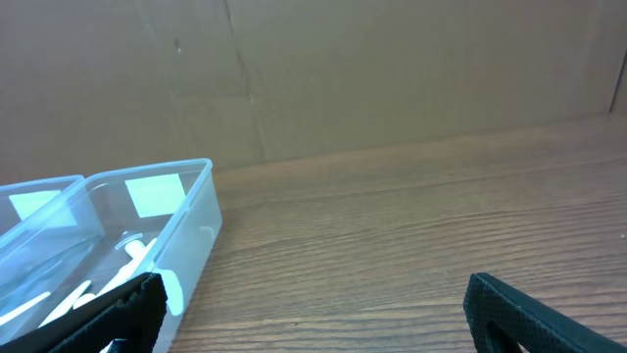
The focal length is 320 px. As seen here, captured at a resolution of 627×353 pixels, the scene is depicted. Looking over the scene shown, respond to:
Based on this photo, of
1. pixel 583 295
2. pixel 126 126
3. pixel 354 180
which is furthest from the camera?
pixel 126 126

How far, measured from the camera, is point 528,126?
0.596 meters

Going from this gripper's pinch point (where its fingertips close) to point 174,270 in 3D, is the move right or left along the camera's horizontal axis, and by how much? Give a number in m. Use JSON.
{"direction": "left", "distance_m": 0.133}

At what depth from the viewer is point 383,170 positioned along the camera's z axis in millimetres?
538

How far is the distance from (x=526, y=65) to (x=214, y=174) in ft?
2.008

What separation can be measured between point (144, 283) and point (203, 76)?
0.545 meters

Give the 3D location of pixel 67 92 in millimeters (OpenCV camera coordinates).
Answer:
(-449, -152, 581)

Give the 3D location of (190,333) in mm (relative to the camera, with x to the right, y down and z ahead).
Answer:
(-116, 154, 306)

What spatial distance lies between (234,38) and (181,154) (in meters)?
0.252

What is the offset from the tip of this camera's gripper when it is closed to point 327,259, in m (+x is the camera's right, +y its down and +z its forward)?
(0.020, 0.063, 0.274)

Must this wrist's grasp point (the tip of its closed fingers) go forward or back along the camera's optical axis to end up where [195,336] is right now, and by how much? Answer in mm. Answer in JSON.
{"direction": "forward", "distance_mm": 208}

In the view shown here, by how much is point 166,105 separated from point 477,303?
0.618 meters

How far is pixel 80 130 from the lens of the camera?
616 mm

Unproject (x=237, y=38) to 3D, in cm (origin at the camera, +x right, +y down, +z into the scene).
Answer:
(-12.4, -23.1, 53.7)

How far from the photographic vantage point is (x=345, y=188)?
505 mm

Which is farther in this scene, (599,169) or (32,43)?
(32,43)

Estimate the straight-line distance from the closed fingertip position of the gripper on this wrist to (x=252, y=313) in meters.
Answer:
0.252

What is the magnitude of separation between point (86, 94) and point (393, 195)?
57.6cm

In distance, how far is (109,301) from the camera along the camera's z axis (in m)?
0.072

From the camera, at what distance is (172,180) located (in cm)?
44.8

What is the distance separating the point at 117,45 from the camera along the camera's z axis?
54.2 centimetres

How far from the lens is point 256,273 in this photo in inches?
14.41

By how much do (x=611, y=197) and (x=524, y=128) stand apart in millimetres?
242

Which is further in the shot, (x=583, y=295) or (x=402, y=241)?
(x=402, y=241)

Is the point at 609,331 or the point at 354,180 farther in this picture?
the point at 354,180

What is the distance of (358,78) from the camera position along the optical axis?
56.8cm

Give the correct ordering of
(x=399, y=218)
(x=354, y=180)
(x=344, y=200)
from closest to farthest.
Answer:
(x=399, y=218)
(x=344, y=200)
(x=354, y=180)
